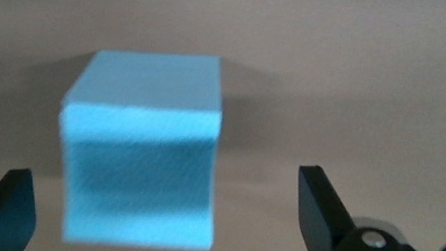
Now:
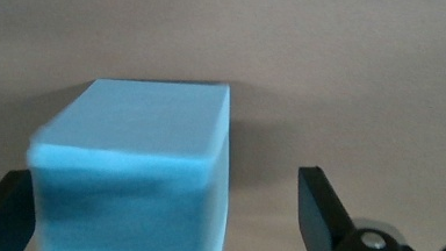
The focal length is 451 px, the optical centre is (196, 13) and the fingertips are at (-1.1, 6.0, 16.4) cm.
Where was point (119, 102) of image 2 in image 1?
[127, 69]
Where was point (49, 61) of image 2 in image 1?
[57, 31]
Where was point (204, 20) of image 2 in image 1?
[201, 5]
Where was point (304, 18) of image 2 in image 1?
[291, 12]
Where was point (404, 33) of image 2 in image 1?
[379, 34]
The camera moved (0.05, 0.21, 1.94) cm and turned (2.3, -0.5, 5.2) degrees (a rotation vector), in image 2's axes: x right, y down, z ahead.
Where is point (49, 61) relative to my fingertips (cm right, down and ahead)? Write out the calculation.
In image 1: (57, 31)
Lens distortion: small
Corrected for the turn = (57, 31) rotated by (-2.3, 0.5, -5.2) degrees = (64, 61)
Shift in x = 64 - 49 = 15 px
Pixels from centre = 64 - 196 = -132 px
Depth = (focal length * move right - pixels from centre * move ahead) / shift = (451 * 0.05 - (-132) * 1.94) / 15 = (22.55 - (-256.08)) / 15 = 278.63 / 15 = 18.6 cm
Right of the camera = (x - centre x) * depth / focal length = (49 - 196) * 18.6 / 451 = -6.1 cm
Down from the camera = (y - centre y) * depth / focal length = (61 - 13) * 18.6 / 451 = 2.0 cm
Offset = (right, down, depth) - fingertips = (-6.1, 2.0, 18.6) - (-1.1, 6.0, 16.4) = (-5.0, -4.0, 2.2) cm
Between the fingers? no
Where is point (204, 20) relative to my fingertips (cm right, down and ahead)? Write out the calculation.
In image 1: (201, 5)
Lens distortion: small
Corrected for the turn = (201, 5) rotated by (-2.3, 0.5, -5.2) degrees = (205, 22)
Shift in y = 22 - 20 = 2 px, too small to triangulate
Depth by eye: about 18.9 cm
Right of the camera = (x - centre x) * depth / focal length = (204 - 196) * 18.9 / 451 = 0.3 cm
Down from the camera = (y - centre y) * depth / focal length = (20 - 13) * 18.9 / 451 = 0.3 cm
Offset = (right, down, depth) - fingertips = (0.3, 0.3, 18.9) - (-1.1, 6.0, 16.4) = (1.4, -5.7, 2.5) cm
Between the fingers? no
